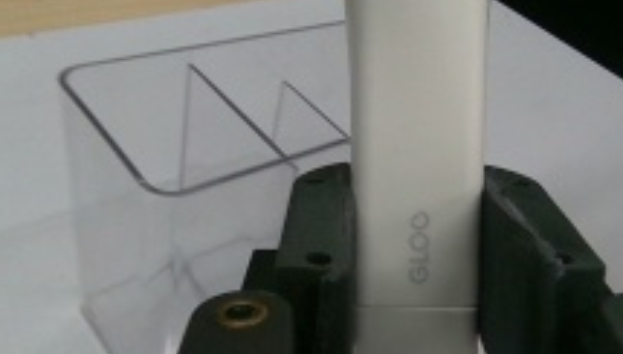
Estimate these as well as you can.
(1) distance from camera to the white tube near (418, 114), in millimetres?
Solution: 87 mm
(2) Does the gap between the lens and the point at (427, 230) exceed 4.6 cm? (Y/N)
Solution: Y
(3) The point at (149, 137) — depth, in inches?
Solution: 8.2 in
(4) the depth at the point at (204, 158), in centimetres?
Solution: 22.2 cm
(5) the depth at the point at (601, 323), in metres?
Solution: 0.067 m
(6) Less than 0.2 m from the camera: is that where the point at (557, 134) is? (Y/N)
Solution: N
